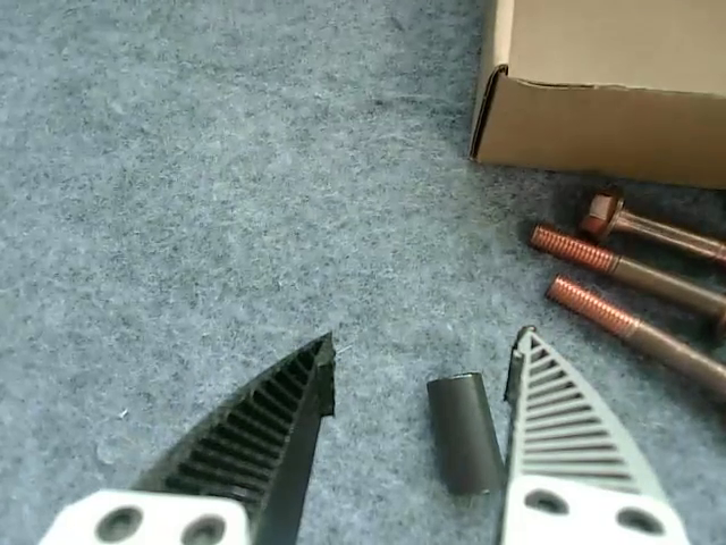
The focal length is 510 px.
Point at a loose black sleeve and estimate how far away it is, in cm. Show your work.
Location: (465, 432)
Edge pixels: (434, 442), (493, 429)
Size in the image = sqrt((493 - 434)^2 + (442 - 429)^2) = 60 px
Real size ≈ 1.8 cm
Distance = focal length * real size / size in the image = 510 * 1.8 / 60 = 15.3 cm
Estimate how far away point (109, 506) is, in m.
0.074
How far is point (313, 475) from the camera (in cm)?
16.7
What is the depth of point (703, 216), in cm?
18.3
